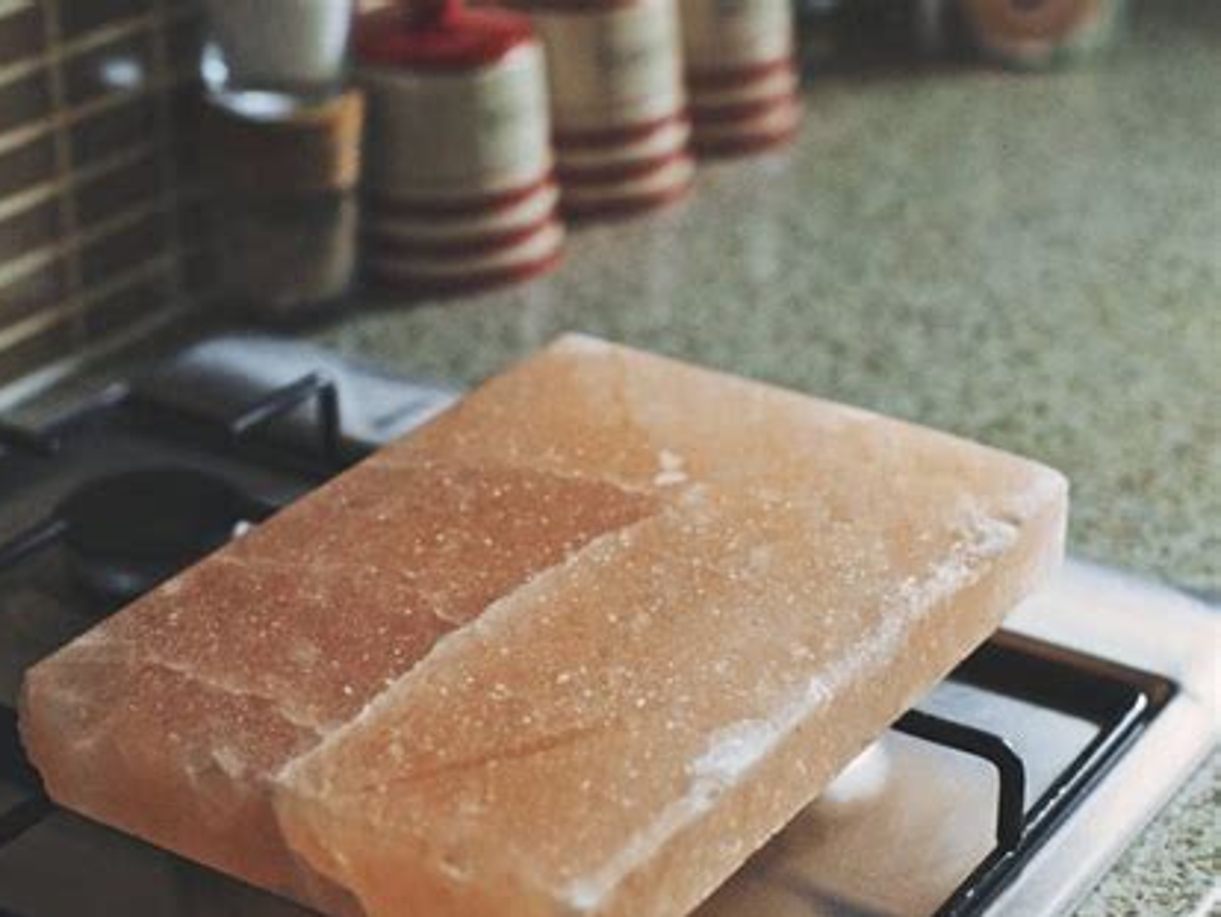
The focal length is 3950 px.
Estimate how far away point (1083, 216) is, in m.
1.597
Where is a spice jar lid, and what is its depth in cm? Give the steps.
Position in the image: (281, 143)
Edge pixels: (204, 140), (361, 143)
Apparent span = sqrt((361 - 204)^2 + (143 - 140)^2) = 157 px
Physical span ≈ 5.6 cm
Depth = focal length * physical span / apparent span = 3950 * 5.6 / 157 = 140.9 cm
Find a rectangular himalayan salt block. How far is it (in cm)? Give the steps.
Position in the image: (544, 656)
Edge pixels: (57, 797), (1057, 505)
Apparent span = sqrt((1057 - 57)^2 + (797 - 505)^2) = 1042 px
Physical span ≈ 29.9 cm
Depth = focal length * physical span / apparent span = 3950 * 29.9 / 1042 = 113.3 cm
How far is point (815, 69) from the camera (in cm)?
175.6
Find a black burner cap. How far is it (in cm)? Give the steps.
Position in the image: (148, 526)
Edge pixels: (69, 549), (252, 499)
Apparent span = sqrt((252 - 69)^2 + (549 - 499)^2) = 190 px
Physical span ≈ 6.1 cm
Depth = focal length * physical span / apparent span = 3950 * 6.1 / 190 = 126.8 cm
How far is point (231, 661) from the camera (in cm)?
113.2
